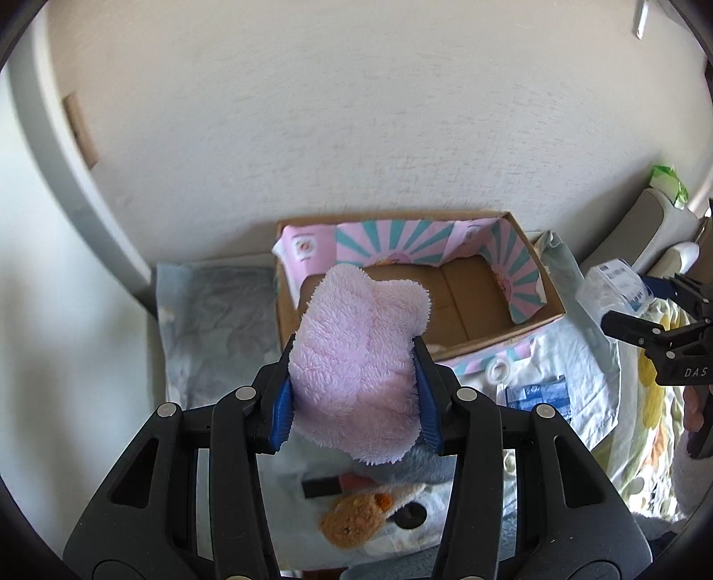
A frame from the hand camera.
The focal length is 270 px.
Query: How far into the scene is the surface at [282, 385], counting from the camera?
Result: approximately 85 mm
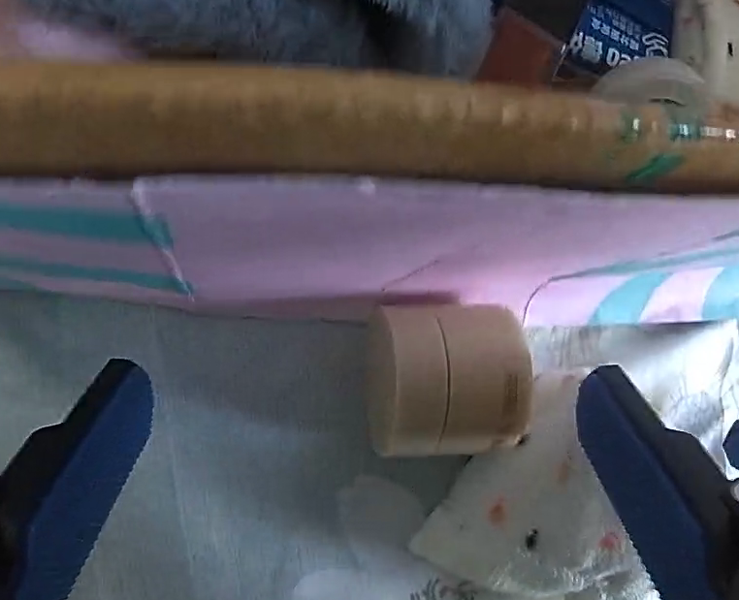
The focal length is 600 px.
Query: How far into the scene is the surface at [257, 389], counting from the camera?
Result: approximately 134 mm
